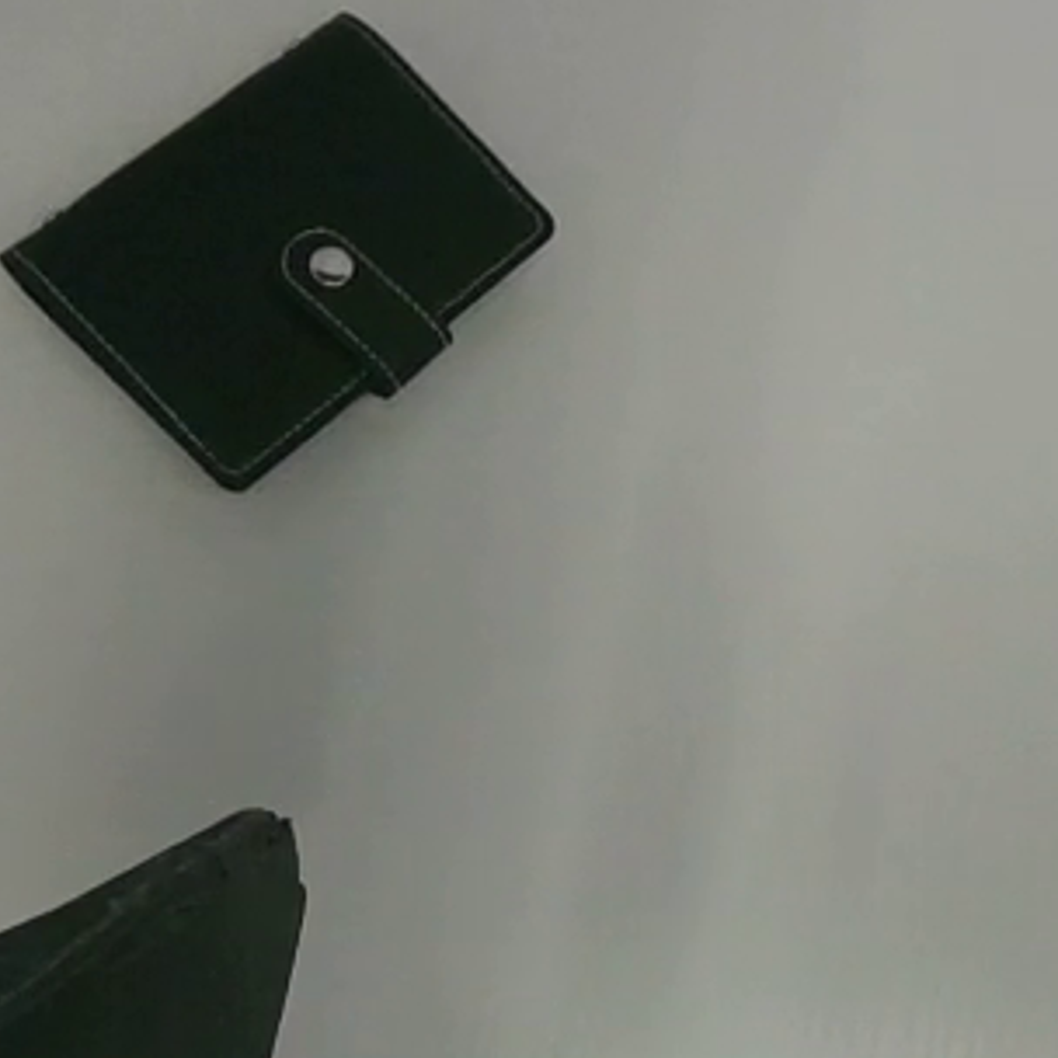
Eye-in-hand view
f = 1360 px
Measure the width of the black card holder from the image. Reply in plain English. My estimate is 0.105 meters.
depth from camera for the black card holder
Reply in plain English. 0.319 meters from the camera.
